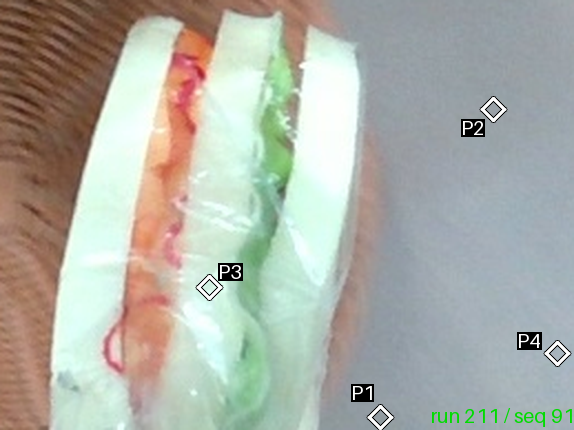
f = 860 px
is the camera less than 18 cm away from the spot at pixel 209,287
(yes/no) Yes.
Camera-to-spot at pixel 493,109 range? 34.2 cm, roughly.
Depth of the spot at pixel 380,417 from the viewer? Estimated at 37.3 cm.
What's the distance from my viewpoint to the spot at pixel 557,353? The spot at pixel 557,353 sits about 36.4 cm away.
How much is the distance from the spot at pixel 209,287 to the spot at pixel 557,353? Approximately 26.1 cm.
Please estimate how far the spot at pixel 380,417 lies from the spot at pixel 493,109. It comes to 13.9 cm.
